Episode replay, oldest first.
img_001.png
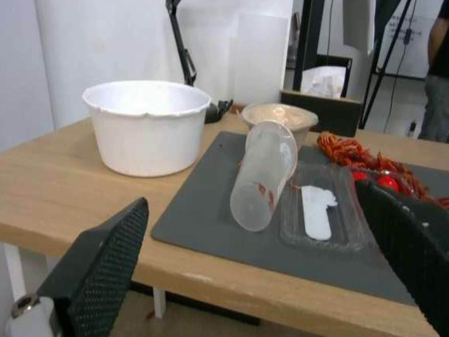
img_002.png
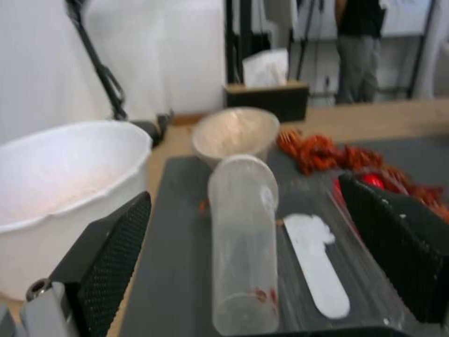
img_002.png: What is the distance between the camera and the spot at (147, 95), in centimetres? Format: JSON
{"result_cm": 69.1}
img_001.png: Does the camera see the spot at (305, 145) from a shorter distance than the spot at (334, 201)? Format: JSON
{"result": false}
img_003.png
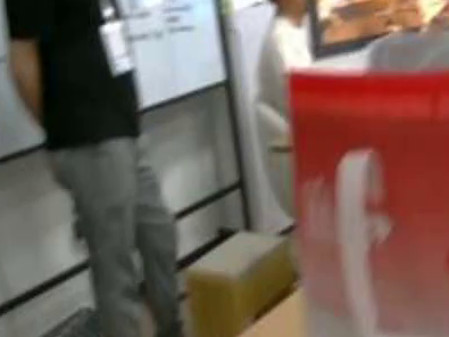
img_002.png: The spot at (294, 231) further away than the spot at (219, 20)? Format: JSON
{"result": false}
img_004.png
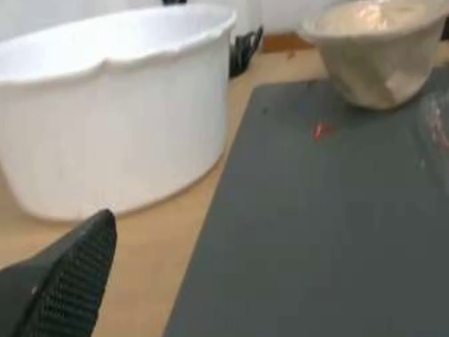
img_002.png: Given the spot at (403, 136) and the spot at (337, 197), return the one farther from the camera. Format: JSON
{"result": "spot at (403, 136)"}
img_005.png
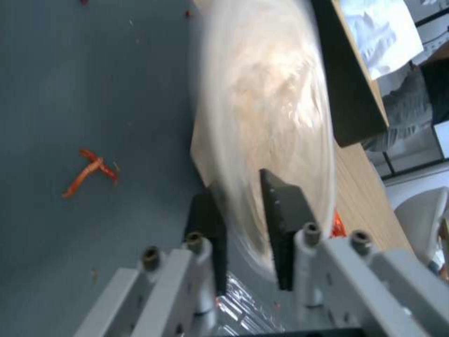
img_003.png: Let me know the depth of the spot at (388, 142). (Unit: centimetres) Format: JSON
{"result_cm": 35.5}
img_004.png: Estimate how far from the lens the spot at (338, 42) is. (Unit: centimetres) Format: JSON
{"result_cm": 36.9}
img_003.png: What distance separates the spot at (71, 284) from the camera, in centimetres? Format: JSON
{"result_cm": 274.0}
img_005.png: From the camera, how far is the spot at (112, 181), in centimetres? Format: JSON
{"result_cm": 15.0}
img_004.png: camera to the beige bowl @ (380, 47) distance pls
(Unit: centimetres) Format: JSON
{"result_cm": 36.6}
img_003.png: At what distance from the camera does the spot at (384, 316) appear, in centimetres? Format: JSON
{"result_cm": 38.8}
